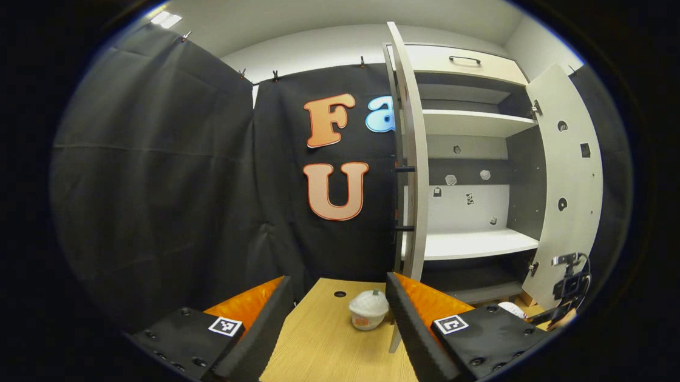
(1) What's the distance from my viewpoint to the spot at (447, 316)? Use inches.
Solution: Approx. 2.8 inches.
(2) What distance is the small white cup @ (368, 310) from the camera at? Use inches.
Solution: Approx. 18.1 inches.
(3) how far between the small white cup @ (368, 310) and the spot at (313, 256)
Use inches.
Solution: Approx. 22.9 inches.
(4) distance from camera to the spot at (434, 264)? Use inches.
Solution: Approx. 28.3 inches.
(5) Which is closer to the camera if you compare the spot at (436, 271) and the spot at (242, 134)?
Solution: The spot at (436, 271).
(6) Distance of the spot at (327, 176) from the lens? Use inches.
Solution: Approx. 36.7 inches.
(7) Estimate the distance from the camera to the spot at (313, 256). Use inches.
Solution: Approx. 39.2 inches.
